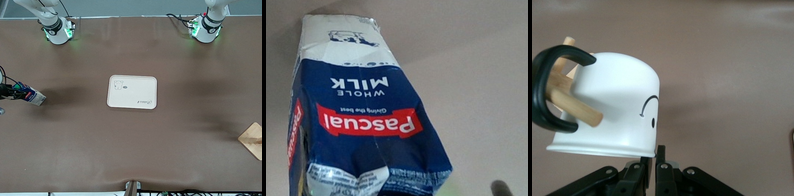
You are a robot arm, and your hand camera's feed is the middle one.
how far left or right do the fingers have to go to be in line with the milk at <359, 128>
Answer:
Right by 1.0 cm.
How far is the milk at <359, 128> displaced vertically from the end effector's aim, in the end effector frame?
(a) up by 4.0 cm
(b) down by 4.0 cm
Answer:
(a) up by 4.0 cm
